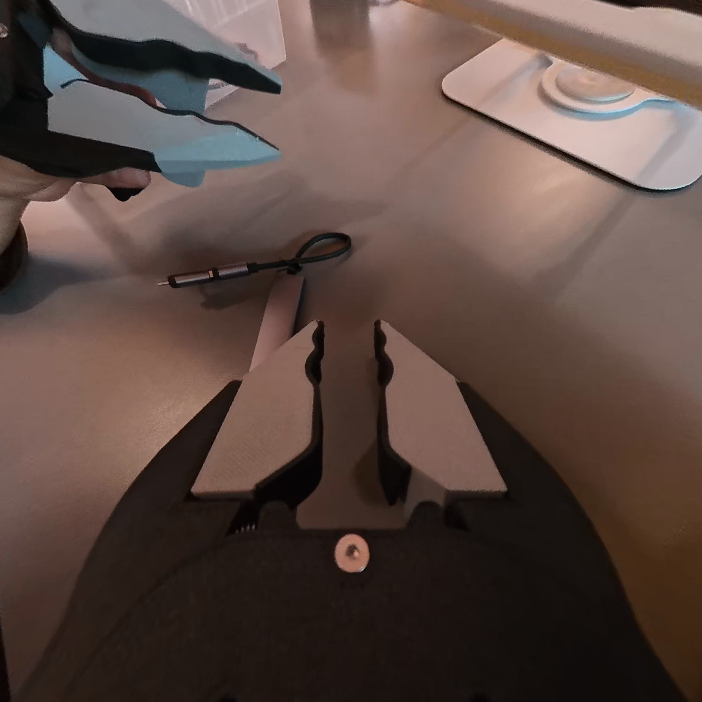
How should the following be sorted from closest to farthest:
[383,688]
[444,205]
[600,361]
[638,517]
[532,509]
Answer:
[383,688]
[532,509]
[638,517]
[600,361]
[444,205]

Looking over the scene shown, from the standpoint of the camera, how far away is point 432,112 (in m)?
0.275

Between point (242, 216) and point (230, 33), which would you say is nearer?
point (242, 216)

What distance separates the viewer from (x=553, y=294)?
0.618ft

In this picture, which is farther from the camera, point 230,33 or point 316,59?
point 316,59

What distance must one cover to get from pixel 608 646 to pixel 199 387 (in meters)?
0.197

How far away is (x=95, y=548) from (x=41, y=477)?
0.185 meters

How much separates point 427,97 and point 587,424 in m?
0.317

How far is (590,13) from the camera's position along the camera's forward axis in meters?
0.145

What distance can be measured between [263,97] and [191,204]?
0.160 meters

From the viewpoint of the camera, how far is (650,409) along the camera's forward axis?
156mm

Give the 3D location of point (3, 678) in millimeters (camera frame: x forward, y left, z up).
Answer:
(137, 161, -152)

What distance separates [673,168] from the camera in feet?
0.704

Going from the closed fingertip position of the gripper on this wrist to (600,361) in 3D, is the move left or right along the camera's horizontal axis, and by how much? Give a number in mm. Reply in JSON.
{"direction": "right", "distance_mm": 143}

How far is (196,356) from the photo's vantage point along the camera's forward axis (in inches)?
7.71

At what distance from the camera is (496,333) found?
18.2 centimetres

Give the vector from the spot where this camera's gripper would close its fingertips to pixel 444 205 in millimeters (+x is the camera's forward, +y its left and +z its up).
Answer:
(75, -73, 98)

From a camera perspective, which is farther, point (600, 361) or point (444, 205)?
point (444, 205)

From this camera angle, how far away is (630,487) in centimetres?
14.3

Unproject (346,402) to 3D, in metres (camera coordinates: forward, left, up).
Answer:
(0.174, 0.002, -0.030)

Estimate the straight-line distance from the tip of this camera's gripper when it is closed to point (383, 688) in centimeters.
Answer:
12.9

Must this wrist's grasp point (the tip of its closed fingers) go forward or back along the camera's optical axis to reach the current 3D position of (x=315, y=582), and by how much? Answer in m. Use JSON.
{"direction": "back", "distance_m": 0.106}

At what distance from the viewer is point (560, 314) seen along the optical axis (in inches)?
7.19

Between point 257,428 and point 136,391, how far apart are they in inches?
6.28

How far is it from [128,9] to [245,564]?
0.750ft

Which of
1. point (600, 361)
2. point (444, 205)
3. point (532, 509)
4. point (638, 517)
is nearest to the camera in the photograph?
point (532, 509)

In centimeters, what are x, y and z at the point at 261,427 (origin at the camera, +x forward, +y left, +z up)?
(7.8, 2.4, -2.0)
